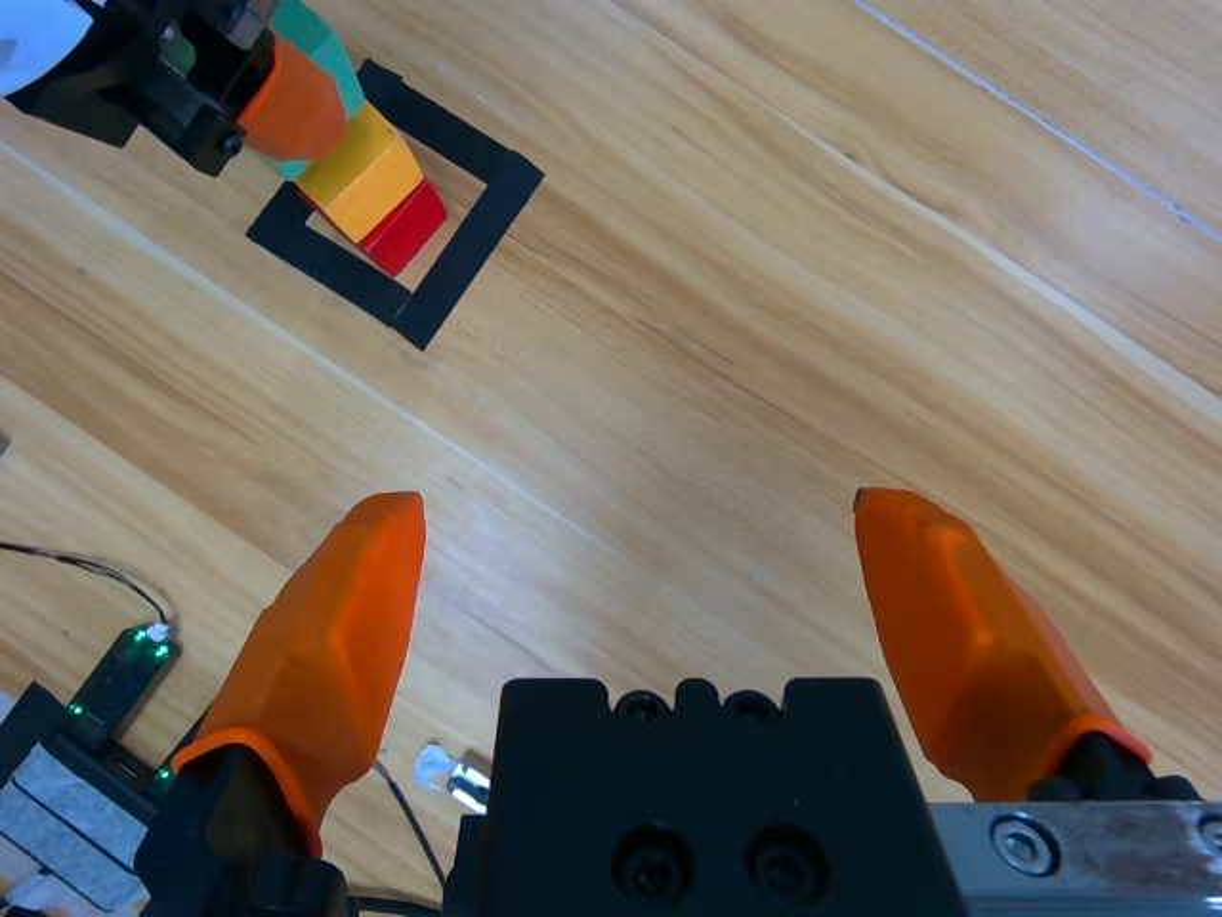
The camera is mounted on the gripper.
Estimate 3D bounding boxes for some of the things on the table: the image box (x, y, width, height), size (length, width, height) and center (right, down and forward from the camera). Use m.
- red block: [361, 180, 86, 97], [0.040, 0.009, 0.036], [-0.090, -0.101, 0.336] m

